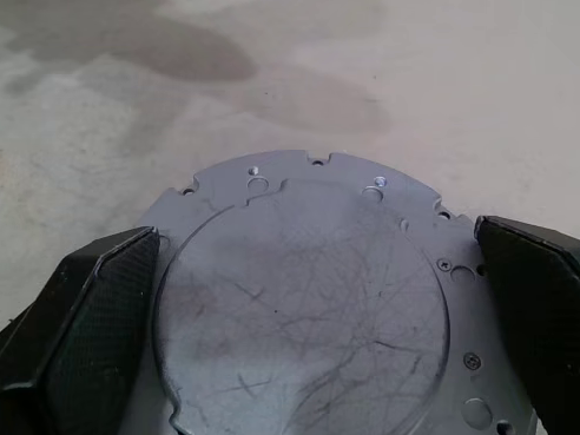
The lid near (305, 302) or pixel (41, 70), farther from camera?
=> pixel (41, 70)
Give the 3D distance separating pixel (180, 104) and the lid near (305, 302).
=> 11.1 cm
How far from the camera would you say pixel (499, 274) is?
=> 9.1 cm
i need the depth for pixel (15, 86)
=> 18.3 cm
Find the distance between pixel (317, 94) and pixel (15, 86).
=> 12.2 cm
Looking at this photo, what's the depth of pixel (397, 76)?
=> 18.3 cm
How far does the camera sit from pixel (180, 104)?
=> 17.5 cm
